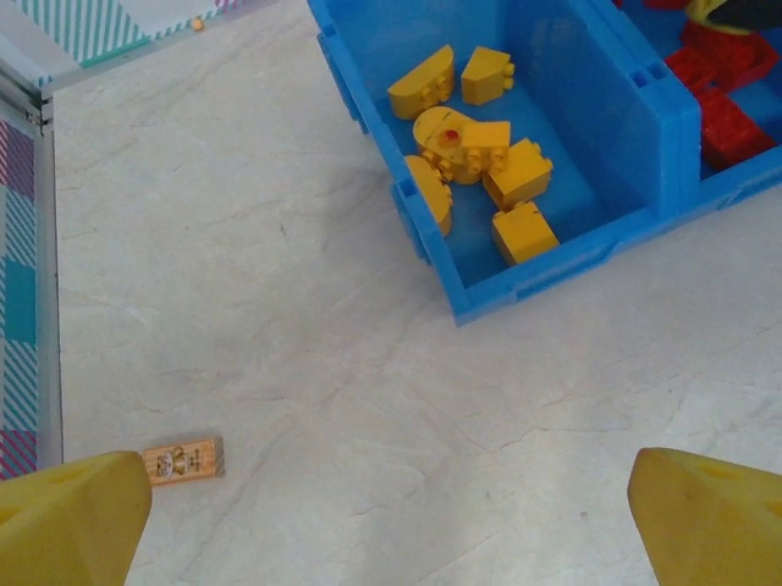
Which sideways direction should the gripper take to stay clear of the yellow lego seen at (428, 86)?
=> Left
Which 3D move takes the yellow brick seen at (522, 232) to the blue bin seen at (606, 110), stated as camera left/right, up/down and forward/back distances? [inches]
=> Right by 1.7 inches; up by 2.9 inches; back by 1.3 inches
fingertips short of the yellow lego seen at (428, 86) after moving the gripper 20 inches forward? True or false?
=> False
Up or down in the image: which way must the yellow lego seen at (428, 86) move to reach the yellow brick seen at (522, 232)?
=> Down
